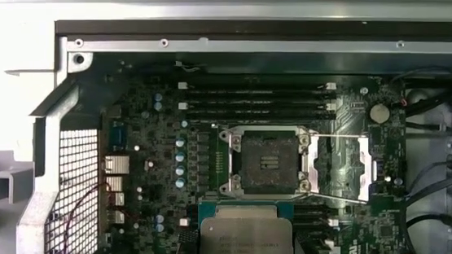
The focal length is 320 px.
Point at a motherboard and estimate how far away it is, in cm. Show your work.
Pixel: (306, 147)
Edge pixels: (105, 170), (404, 176)
Apparent span = sqrt((404 - 105)^2 + (176 - 170)^2) = 299 px
Physical span: about 30.2 cm
Distance from the camera = focal length * physical span / apparent span = 320 * 30.2 / 299 = 32.3 cm
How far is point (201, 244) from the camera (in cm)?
15.0
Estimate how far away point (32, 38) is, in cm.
18.6
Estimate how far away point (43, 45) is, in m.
0.186
